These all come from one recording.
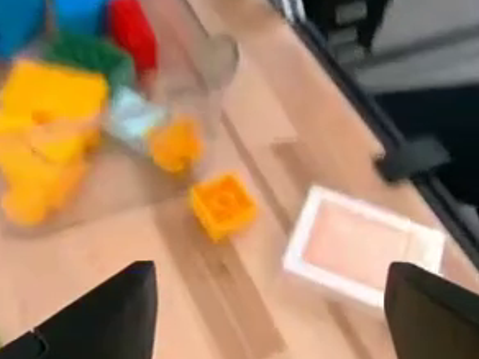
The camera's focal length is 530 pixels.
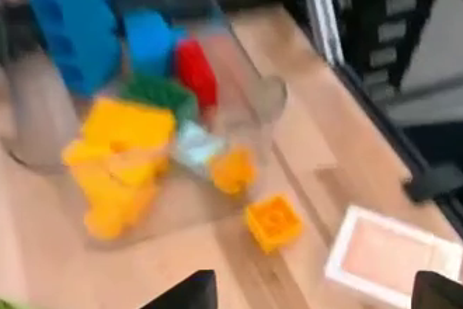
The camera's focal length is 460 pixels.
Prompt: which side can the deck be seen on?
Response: right

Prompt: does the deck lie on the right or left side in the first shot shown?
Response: right

